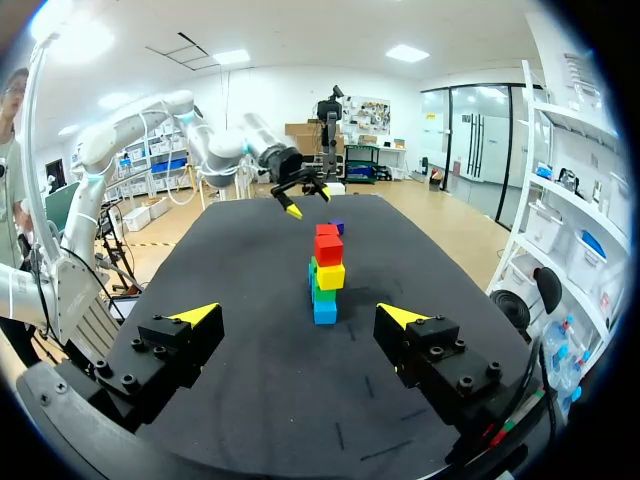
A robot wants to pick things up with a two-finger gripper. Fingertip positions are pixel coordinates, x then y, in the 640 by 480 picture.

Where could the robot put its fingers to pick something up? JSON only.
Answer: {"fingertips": [[306, 257], [345, 255]]}

